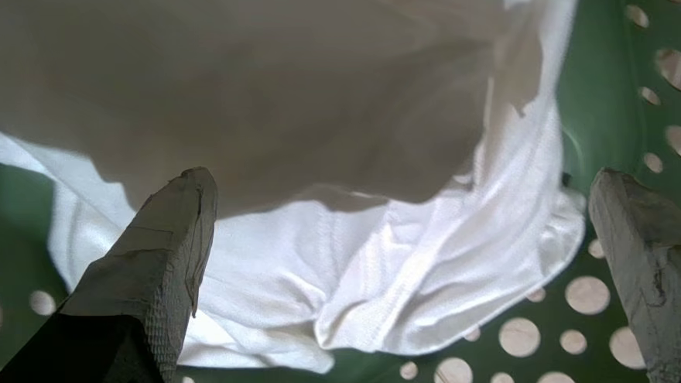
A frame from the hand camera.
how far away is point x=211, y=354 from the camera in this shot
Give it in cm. approx. 21.2 cm
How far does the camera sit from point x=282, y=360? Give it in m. approx. 0.227 m
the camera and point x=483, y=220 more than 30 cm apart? no
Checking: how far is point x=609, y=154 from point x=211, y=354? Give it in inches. approx. 8.0 in
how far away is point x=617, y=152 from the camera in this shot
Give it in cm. approx. 22.6 cm
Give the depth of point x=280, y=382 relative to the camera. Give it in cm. approx. 24.1 cm
